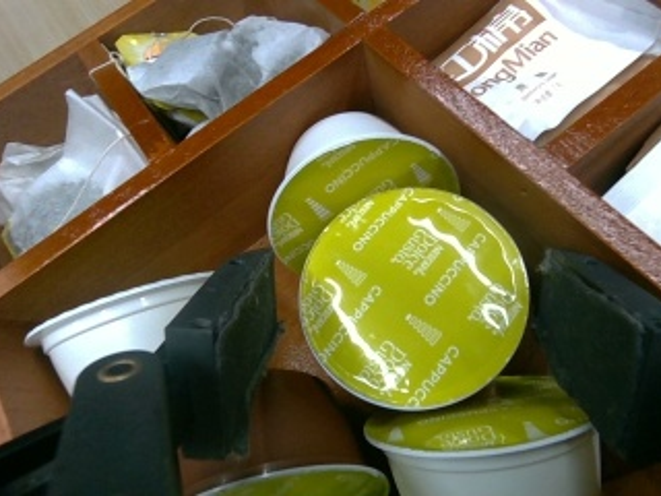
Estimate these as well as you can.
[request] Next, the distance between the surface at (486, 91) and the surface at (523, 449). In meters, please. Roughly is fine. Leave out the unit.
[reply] 0.09
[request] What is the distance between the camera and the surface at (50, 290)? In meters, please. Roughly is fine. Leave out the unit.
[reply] 0.12
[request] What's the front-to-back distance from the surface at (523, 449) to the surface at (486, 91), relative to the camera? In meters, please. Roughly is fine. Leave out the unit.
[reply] 0.05
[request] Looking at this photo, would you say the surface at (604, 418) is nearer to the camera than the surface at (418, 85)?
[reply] Yes
